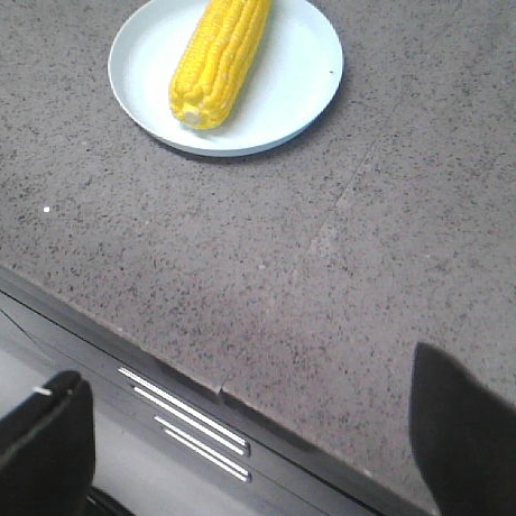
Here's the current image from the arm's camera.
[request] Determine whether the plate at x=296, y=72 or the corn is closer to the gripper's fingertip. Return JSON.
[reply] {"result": "corn"}
